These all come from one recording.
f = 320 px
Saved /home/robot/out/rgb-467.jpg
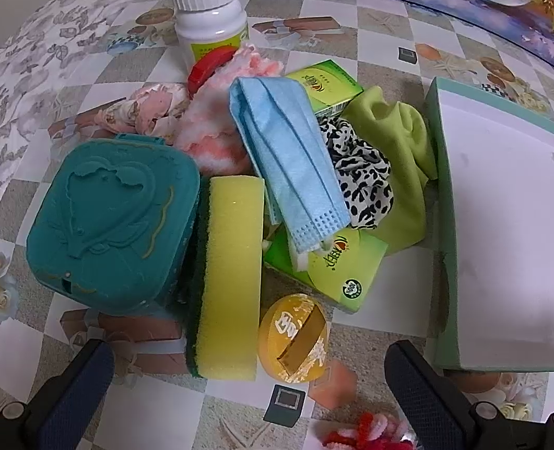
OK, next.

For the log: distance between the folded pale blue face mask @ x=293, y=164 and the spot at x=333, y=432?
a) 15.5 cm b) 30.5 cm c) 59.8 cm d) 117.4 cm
a) 15.5 cm
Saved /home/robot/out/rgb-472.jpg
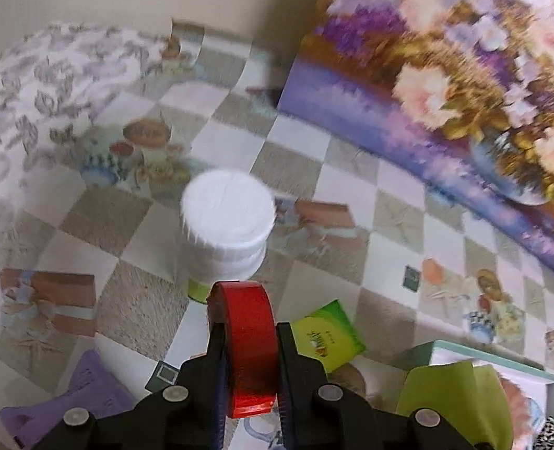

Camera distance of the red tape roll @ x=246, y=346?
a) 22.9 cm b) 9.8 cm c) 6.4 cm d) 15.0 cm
b) 9.8 cm
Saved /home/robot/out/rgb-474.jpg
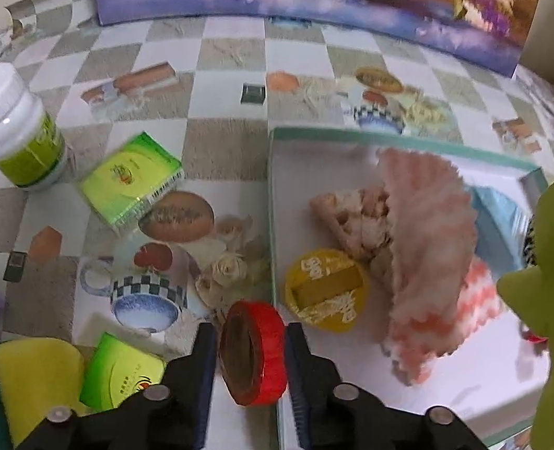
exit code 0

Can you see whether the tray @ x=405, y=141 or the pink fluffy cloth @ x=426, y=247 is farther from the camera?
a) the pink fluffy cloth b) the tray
b) the tray
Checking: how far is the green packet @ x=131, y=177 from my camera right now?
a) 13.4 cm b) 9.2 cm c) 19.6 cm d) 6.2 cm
c) 19.6 cm
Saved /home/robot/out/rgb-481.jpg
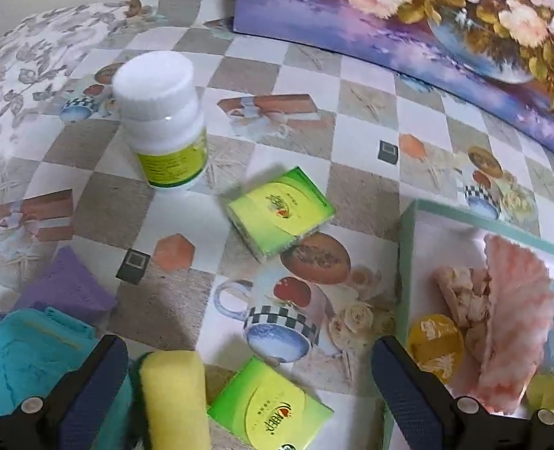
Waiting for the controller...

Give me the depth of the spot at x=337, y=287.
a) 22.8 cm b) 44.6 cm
a) 22.8 cm
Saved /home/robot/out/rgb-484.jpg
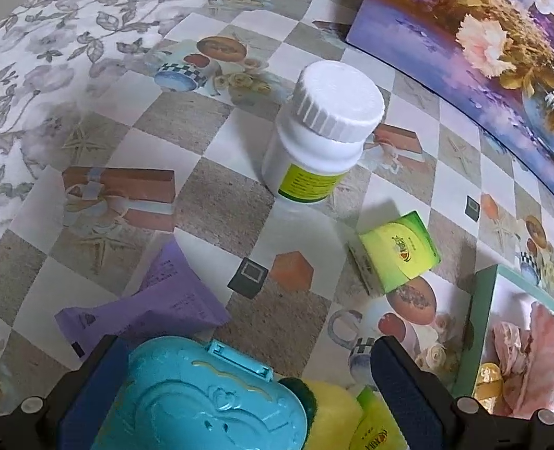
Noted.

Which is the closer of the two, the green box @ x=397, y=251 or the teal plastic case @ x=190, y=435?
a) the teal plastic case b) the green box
a) the teal plastic case
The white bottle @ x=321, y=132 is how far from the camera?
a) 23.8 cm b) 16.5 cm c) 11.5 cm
b) 16.5 cm
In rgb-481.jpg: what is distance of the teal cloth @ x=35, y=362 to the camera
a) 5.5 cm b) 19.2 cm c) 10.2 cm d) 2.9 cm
c) 10.2 cm
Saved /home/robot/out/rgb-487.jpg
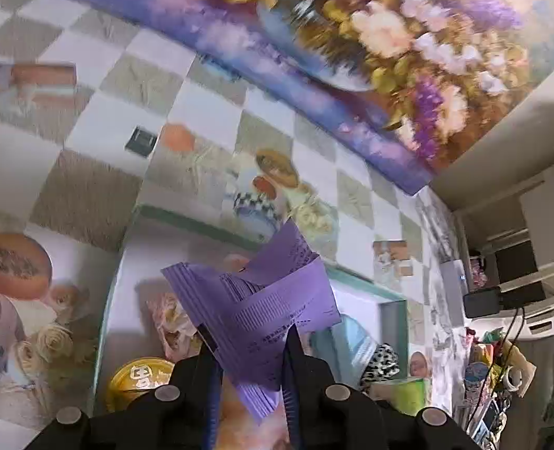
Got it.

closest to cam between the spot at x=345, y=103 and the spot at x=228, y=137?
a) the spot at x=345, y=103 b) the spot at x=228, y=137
b) the spot at x=228, y=137
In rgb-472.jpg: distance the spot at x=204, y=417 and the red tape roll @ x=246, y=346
3.1 cm
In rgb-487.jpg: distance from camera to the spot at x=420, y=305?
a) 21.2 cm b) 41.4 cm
b) 41.4 cm
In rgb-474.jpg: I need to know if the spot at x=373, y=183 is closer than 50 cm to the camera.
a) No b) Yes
b) Yes
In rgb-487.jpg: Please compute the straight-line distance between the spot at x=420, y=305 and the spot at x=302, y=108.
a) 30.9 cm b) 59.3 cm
a) 30.9 cm
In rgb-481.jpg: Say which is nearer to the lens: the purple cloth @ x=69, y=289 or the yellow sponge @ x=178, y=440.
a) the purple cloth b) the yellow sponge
b) the yellow sponge
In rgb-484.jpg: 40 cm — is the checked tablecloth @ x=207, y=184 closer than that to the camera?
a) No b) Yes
b) Yes
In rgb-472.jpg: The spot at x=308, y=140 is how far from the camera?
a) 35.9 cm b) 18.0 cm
a) 35.9 cm
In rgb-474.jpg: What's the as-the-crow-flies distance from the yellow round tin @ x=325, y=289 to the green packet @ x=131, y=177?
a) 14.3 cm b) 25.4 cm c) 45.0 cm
a) 14.3 cm
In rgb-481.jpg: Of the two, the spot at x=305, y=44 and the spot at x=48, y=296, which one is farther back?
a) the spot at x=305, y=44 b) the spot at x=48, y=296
a) the spot at x=305, y=44
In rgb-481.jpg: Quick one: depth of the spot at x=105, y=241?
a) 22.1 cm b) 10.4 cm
a) 22.1 cm
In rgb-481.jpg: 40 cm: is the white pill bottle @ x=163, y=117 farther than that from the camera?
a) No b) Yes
a) No
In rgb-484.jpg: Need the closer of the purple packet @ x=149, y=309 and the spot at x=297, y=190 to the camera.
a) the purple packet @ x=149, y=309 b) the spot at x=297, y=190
a) the purple packet @ x=149, y=309
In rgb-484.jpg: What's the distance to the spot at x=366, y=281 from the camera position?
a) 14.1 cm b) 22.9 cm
b) 22.9 cm
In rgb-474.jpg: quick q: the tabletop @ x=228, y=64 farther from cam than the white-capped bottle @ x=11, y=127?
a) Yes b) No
a) Yes
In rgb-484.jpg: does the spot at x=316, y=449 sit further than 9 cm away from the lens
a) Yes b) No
a) Yes
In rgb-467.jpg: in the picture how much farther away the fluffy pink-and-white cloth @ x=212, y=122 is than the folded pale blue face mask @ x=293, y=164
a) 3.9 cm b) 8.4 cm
a) 3.9 cm
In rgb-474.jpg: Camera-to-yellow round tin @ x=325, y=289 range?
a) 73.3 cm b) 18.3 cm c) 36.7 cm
b) 18.3 cm
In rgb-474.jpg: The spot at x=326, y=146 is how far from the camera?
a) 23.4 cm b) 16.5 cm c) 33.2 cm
a) 23.4 cm
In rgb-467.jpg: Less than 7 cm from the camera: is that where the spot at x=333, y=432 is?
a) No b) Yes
a) No
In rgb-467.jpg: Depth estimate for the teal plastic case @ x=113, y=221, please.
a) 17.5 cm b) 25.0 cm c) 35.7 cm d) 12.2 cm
d) 12.2 cm
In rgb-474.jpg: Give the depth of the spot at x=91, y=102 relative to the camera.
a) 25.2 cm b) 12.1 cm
a) 25.2 cm
